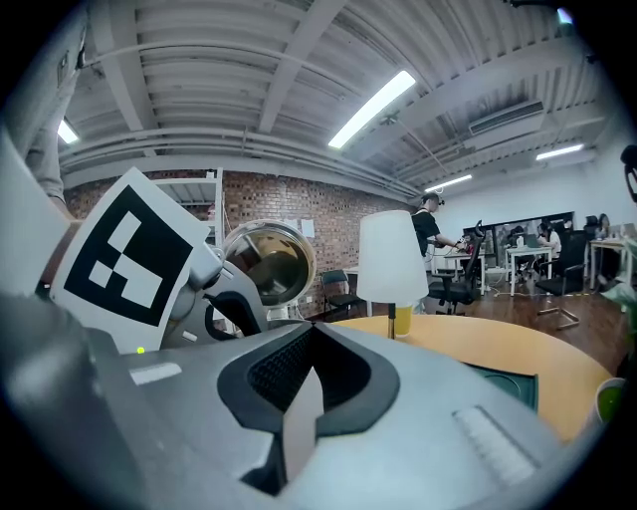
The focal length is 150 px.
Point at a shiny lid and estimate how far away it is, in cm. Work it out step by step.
Position in the image: (270, 261)
Opposite edges: (244, 223), (303, 293)
Span in pixels = √((303 - 244)² + (293 - 223)²) = 92 px
True span ≈ 12.2 cm
Depth = focal length · true span / span in pixels = 150 · 12.2 / 92 = 19.9 cm
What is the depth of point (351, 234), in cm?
291.8
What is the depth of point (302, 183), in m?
2.449
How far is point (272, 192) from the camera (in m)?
2.175
